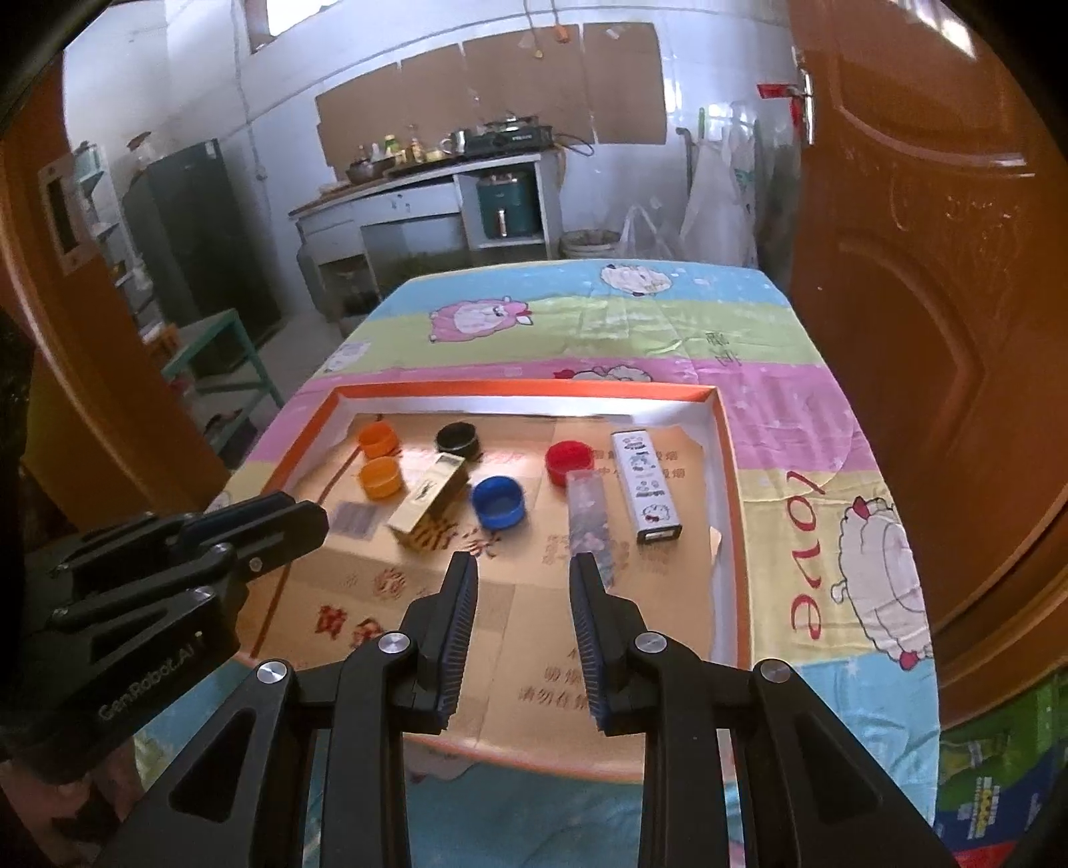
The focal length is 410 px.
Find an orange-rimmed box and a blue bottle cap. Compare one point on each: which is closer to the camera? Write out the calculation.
Orange-rimmed box: at (520, 712), depth ≈ 16.2 cm
Blue bottle cap: at (498, 495), depth ≈ 23.8 cm
Comparison: 16.2 < 23.8
Closer to the camera: orange-rimmed box
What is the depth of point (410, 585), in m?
0.211
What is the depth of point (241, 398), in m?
1.576
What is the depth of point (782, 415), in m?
0.269
